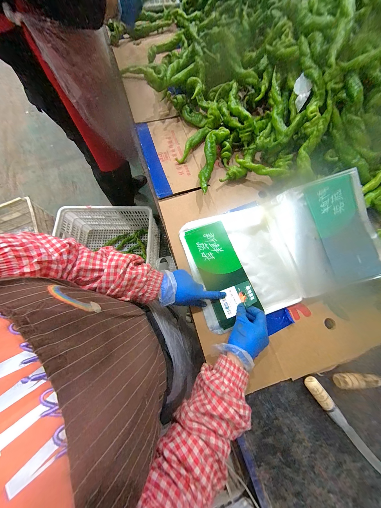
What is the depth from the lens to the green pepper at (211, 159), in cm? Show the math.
Opposite edges: (226, 128), (200, 187)
Actual size across the line of sight ≈ 17.8 cm
Apparent size = √((226 − 200)² + (187 − 128)²) = 64 px
Focal length ≈ 170 px
Depth = focal length × actual size / apparent size = 170 × 17.8 / 64 = 47.3 cm
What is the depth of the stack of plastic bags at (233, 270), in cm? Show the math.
Opposite edges: (232, 210), (271, 334)
Actual size across the line of sight ≈ 30.8 cm
Apparent size = √((271 − 232)² + (334 − 210)²) = 130 px
Depth = focal length × actual size / apparent size = 170 × 30.8 / 130 = 40.3 cm
